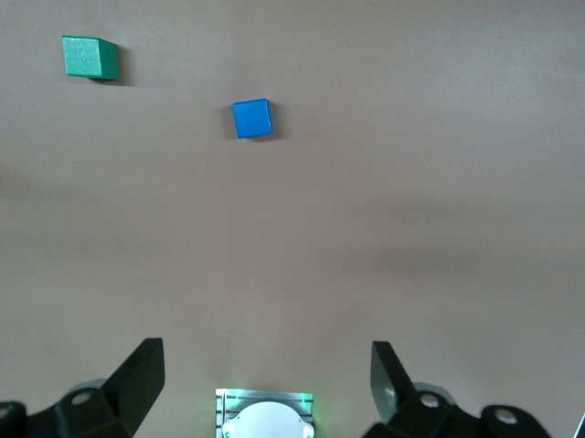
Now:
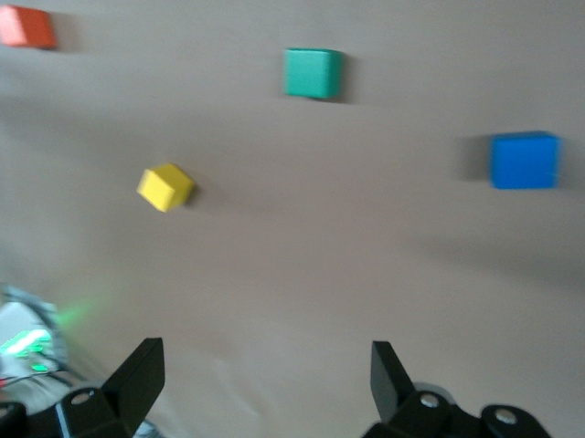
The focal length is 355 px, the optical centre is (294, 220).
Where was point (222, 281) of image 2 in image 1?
[35, 268]
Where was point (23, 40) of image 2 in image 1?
out of view
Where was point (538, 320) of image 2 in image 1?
[297, 238]
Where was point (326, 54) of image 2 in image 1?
[99, 41]
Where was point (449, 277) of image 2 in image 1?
[232, 218]
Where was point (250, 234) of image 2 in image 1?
[59, 212]
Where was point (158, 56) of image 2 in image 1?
out of view
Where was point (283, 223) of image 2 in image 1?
[90, 196]
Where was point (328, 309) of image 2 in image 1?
[145, 270]
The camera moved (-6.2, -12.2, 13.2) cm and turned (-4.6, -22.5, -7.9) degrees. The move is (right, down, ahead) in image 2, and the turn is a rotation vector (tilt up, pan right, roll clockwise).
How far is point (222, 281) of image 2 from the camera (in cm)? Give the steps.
Match in image 1: (35, 268)
Lens distortion: small
Without the rotation = (35, 268) rotated by (4.6, 22.5, 7.9) degrees = (207, 212)
Shift in y = 212 − 281 = -69 px
Pixels from centre = 212 − 220 = -8 px
Depth = (focal length × move down − pixels from centre × move ahead) ÷ shift = (355 × (-12.2) − (-8) × 13.2) ÷ (-69) = (-4331 − (-105.6)) ÷ (-69) = -4225.4 ÷ (-69) = 61.2 cm
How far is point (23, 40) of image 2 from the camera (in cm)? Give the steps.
Match in image 1: out of view, so can't triangulate
Estimated depth ≈ 53.5 cm
